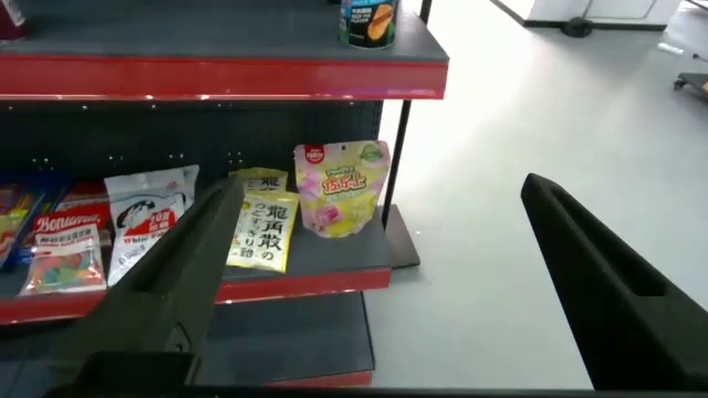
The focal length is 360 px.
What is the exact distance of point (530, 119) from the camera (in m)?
2.068

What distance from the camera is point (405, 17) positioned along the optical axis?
0.482 meters

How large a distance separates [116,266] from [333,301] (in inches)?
23.95

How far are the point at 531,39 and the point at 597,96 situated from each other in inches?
30.07

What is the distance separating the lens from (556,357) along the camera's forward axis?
46.31 inches

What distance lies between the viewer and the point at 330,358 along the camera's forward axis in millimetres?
990

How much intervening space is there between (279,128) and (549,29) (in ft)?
9.991

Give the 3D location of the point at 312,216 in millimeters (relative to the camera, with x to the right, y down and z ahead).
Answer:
(-86, 33, 727)

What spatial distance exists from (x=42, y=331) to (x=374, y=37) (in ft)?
3.780

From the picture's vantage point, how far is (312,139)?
0.838 metres

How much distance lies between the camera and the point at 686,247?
158.2 centimetres

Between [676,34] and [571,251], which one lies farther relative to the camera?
[676,34]

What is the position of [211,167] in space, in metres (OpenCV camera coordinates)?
(-0.334, -0.075, 0.847)

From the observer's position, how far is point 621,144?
79.95 inches

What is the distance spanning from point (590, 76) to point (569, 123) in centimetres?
69.0

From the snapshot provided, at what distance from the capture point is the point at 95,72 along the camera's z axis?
1.145ft

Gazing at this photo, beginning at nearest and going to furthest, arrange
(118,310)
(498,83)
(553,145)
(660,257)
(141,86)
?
(118,310) → (141,86) → (660,257) → (553,145) → (498,83)

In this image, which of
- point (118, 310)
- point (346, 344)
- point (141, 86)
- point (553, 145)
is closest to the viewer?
point (118, 310)

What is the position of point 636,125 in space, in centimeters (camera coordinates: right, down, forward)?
(165.6, -44.1, 216.9)

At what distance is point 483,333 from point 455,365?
158 mm

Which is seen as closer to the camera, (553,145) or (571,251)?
(571,251)

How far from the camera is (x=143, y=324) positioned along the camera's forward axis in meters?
0.071

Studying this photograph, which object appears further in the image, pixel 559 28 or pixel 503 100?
pixel 559 28
